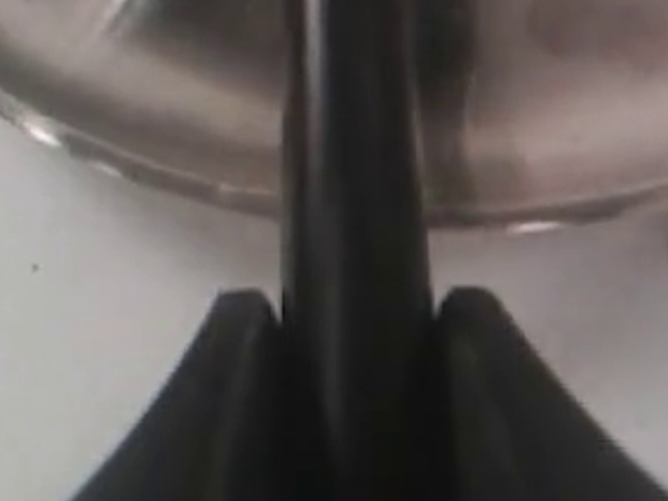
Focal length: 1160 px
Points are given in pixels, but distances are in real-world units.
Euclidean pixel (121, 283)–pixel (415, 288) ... 8.7 centimetres.
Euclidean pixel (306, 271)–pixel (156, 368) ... 8.0 centimetres.
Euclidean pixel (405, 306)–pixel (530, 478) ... 3.2 centimetres.
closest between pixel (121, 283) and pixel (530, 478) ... Pixel (530, 478).
